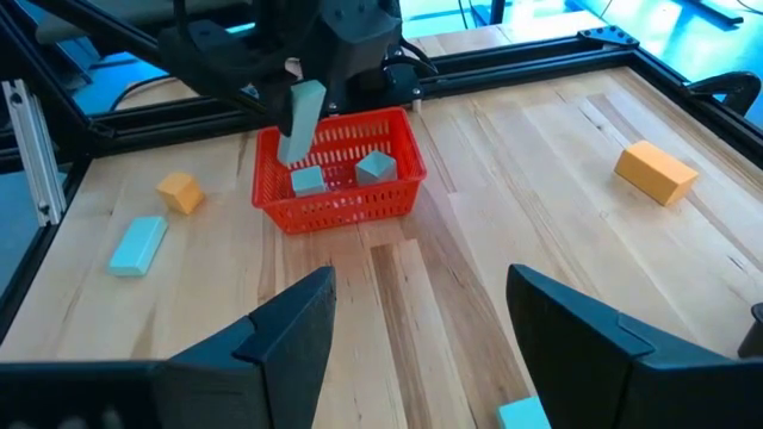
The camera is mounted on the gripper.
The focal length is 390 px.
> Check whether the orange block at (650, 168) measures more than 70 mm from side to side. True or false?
false
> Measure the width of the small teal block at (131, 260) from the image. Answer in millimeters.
roughly 36 mm
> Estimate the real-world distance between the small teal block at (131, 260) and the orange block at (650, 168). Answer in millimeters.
roughly 500 mm
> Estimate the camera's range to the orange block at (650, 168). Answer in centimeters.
roughly 37.5 cm
